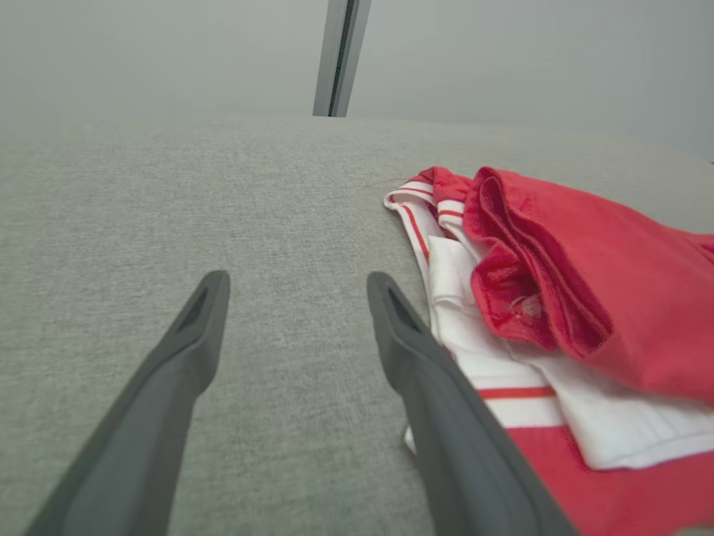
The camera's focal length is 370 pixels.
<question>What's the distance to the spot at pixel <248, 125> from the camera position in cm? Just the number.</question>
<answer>27.6</answer>
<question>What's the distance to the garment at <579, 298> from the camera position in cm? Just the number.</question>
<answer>14.3</answer>
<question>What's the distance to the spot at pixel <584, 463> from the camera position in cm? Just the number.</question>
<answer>12.8</answer>
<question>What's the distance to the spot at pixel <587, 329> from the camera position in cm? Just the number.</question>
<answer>14.0</answer>
